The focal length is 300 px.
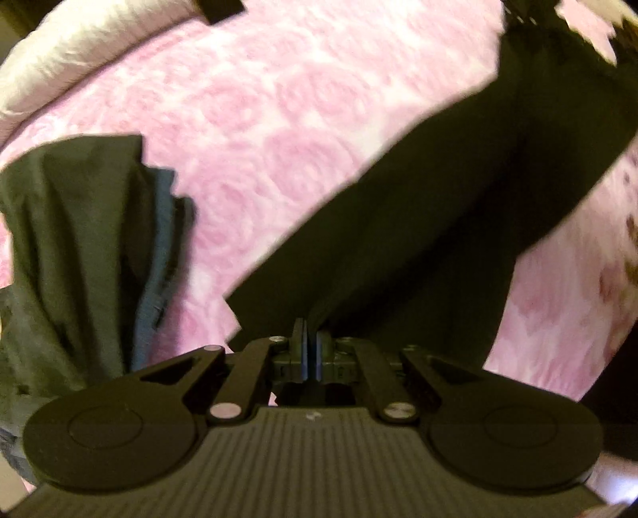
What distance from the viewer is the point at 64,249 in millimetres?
175

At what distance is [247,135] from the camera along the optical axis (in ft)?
1.027

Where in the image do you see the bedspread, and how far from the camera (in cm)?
[255,107], 32.2 cm

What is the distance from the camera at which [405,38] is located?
0.338 metres

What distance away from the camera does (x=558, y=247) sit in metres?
0.247

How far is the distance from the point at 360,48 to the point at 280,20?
163 mm

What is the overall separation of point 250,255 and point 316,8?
44.3 centimetres

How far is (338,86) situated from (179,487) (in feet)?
1.259

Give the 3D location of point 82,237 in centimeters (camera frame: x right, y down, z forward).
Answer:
(-19.2, -1.8, 18.6)

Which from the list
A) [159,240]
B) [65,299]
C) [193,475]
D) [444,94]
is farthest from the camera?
[444,94]

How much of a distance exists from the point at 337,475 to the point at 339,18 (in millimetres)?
535

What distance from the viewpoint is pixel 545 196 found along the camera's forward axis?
251mm

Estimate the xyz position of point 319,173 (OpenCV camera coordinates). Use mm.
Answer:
(2, -88, 293)

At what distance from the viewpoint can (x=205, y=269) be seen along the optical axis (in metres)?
0.281

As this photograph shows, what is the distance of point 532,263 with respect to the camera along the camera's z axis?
24.6 centimetres

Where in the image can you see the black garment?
(419, 223)

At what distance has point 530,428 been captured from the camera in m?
0.046

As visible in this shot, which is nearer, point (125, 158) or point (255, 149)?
point (125, 158)

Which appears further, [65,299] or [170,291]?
[170,291]
